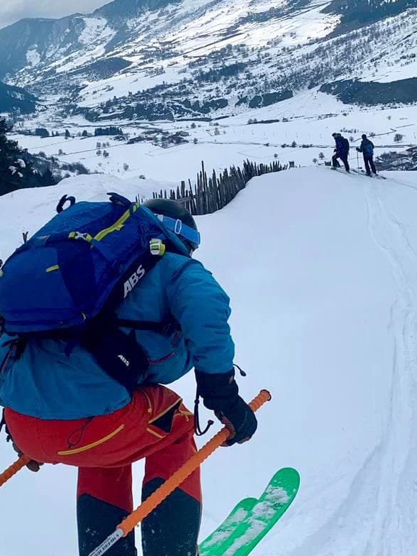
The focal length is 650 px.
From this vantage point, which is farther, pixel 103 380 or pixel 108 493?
pixel 108 493

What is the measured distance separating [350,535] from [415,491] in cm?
78

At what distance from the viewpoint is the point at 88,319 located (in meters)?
2.34

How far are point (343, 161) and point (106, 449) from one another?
61.3 ft

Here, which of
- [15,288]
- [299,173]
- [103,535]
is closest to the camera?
[15,288]

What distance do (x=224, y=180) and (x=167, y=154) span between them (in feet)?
152

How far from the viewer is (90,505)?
2927 millimetres

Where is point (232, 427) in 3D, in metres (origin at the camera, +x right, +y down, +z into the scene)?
(0.10, 0.61, 2.80)

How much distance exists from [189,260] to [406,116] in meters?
75.4

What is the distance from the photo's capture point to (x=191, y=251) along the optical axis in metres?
2.75

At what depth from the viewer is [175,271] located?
8.32 ft

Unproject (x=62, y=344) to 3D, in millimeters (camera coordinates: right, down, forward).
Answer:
(-549, 241, 2445)

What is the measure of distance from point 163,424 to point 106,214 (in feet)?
3.04

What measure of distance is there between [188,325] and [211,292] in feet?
0.50

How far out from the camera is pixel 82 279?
91.6 inches

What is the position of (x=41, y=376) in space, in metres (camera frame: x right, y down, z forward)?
(-0.63, 0.37, 2.49)

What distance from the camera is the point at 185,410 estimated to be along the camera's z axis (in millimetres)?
2980

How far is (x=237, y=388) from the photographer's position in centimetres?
267

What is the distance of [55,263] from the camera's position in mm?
2342

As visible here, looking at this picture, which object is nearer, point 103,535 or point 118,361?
point 118,361

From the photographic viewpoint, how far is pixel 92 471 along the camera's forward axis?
2945mm

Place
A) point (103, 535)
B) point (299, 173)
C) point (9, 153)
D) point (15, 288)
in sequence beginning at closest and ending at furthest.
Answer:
1. point (15, 288)
2. point (103, 535)
3. point (299, 173)
4. point (9, 153)

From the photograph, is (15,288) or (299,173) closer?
(15,288)
